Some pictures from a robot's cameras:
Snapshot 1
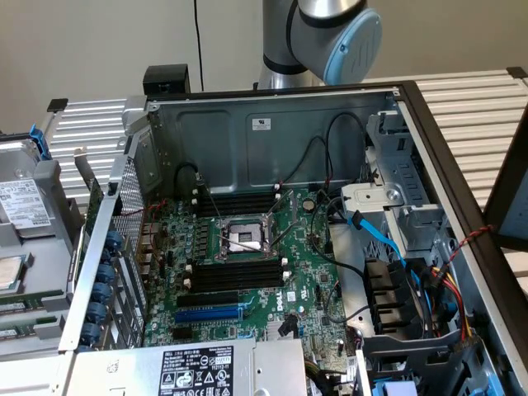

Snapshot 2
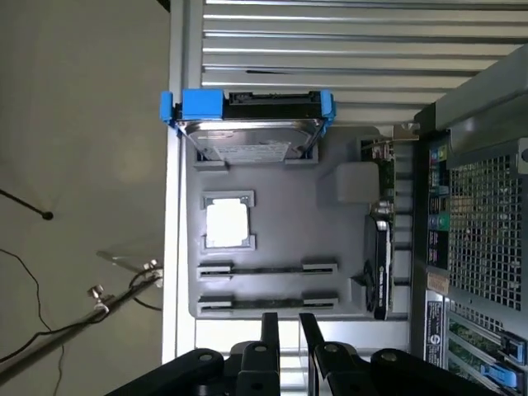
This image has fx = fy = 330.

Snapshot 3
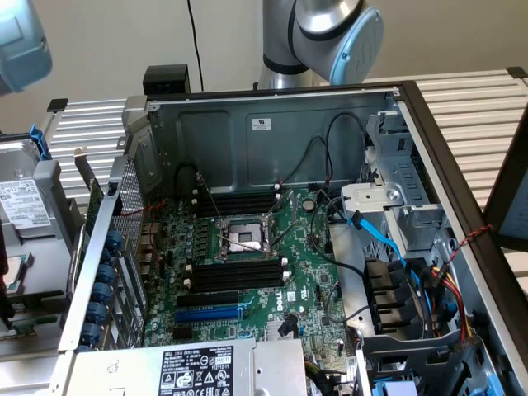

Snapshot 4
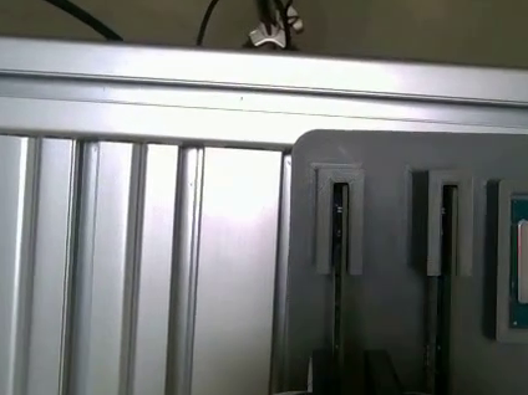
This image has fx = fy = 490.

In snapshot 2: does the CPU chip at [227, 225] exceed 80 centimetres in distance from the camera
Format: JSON {"result": false}
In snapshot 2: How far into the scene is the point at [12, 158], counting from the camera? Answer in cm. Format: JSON {"result_cm": 124.8}
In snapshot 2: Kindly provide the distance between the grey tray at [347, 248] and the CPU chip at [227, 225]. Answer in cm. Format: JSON {"result_cm": 13.3}
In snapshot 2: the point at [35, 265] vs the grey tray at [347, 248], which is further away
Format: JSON {"result": "point at [35, 265]"}
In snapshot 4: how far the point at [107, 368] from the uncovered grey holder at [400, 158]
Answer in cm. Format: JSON {"result_cm": 13.8}
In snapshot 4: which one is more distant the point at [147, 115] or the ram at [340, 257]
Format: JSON {"result": "point at [147, 115]"}
